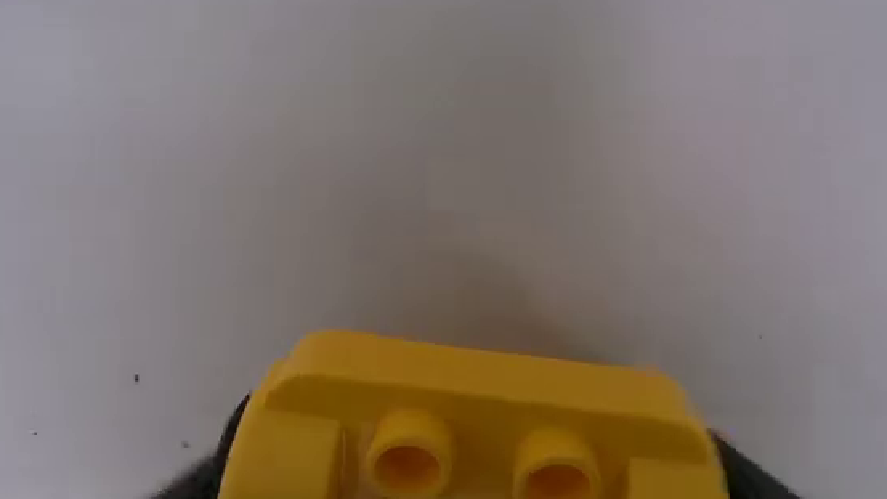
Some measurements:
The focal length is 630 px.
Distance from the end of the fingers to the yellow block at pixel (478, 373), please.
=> 2.7 cm
